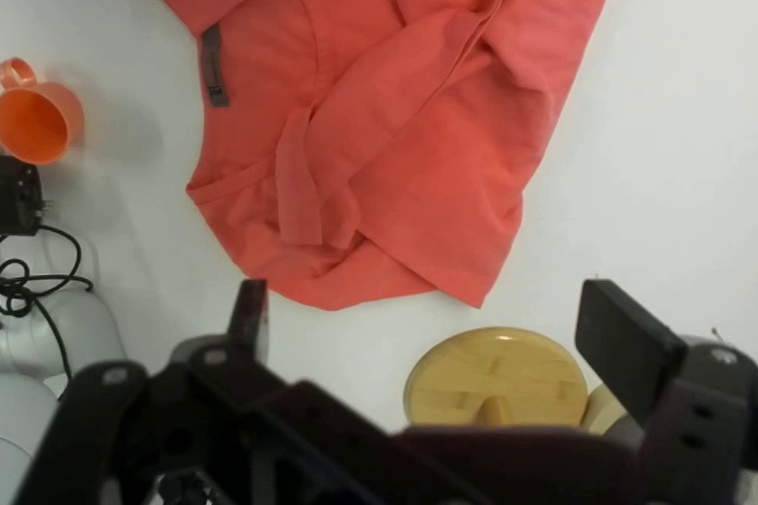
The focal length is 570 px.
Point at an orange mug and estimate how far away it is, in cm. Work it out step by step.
Location: (37, 114)
Edge pixels: (7, 150), (50, 82)
Apparent size = sqrt((50 - 7)**2 + (150 - 82)**2) = 80 px
True size ~ 6.1 cm
Depth = focal length * true size / apparent size = 570 * 6.1 / 80 = 43.5 cm
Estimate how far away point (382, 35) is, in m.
0.41
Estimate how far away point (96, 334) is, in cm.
52.1
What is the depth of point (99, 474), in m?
0.08
